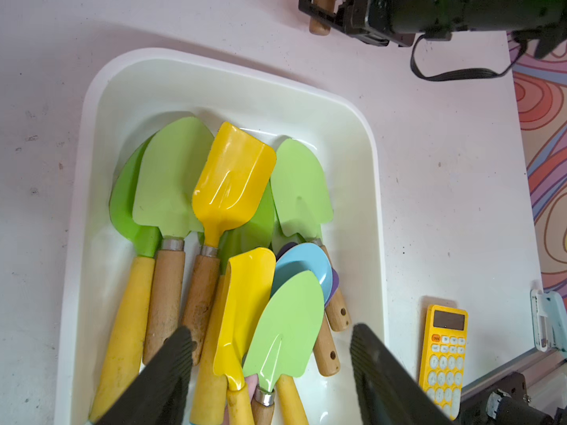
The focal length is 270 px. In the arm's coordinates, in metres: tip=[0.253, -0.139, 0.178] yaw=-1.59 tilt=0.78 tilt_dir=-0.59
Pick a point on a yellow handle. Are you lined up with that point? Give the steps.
Yellow handle: pixel (121, 367)
Going straight down, the gripper lands at: (190, 283)
Gap right in the picture ≈ -0.046 m
Gap up in the picture ≈ -0.044 m
Picture right, in the arm's axes = (cos(yaw), sin(yaw)) = (cos(-1.59), sin(-1.59)) = (-0.019, -1.000)
Picture up, in the arm's axes = (-sin(yaw), cos(yaw)) = (1.000, -0.019)
Move = gap right * picture right + gap up * picture up = -0.046 * (-0.019, -1.000) + (-0.044) * (1.000, -0.019) = (-0.043, 0.047) m
Goal = tip + move = (0.253, -0.139) + (-0.043, 0.047) = (0.210, -0.092) m
Distance to move = sqrt((-0.043)^2 + 0.047^2) = 0.064 m
Lined up (within 0.02 m)? 0.064 >= 0.02, so no
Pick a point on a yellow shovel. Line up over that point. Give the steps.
Yellow shovel: pixel (250, 272)
Going straight down, the gripper lands at: (190, 283)
Gap right in the picture ≈ 0.042 m
Gap up in the picture ≈ 0.009 m
Picture right, in the arm's axes = (cos(yaw), sin(yaw)) = (cos(-1.59), sin(-1.59)) = (-0.019, -1.000)
Picture up, in the arm's axes = (-sin(yaw), cos(yaw)) = (1.000, -0.019)
Move = gap right * picture right + gap up * picture up = 0.042 * (-0.019, -1.000) + 0.009 * (1.000, -0.019) = (0.008, -0.042) m
Goal = tip + move = (0.253, -0.139) + (0.008, -0.042) = (0.261, -0.181) m
Distance to move = sqrt(0.008^2 + (-0.042)^2) = 0.043 m
Lined up before the move (within 0.02 m)? 0.043 >= 0.02, so no
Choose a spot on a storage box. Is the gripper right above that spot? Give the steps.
Storage box: pixel (152, 83)
Going straight down, the gripper lands at: (190, 283)
Gap right in the picture ≈ -0.040 m
Gap up in the picture ≈ 0.143 m
Picture right, in the arm's axes = (cos(yaw), sin(yaw)) = (cos(-1.59), sin(-1.59)) = (-0.019, -1.000)
Picture up, in the arm's axes = (-sin(yaw), cos(yaw)) = (1.000, -0.019)
Move = gap right * picture right + gap up * picture up = -0.040 * (-0.019, -1.000) + 0.143 * (1.000, -0.019) = (0.144, 0.037) m
Goal = tip + move = (0.253, -0.139) + (0.144, 0.037) = (0.397, -0.102) m
Distance to move = sqrt(0.144^2 + 0.037^2) = 0.149 m
Lined up (within 0.02 m)? 0.149 >= 0.02, so no
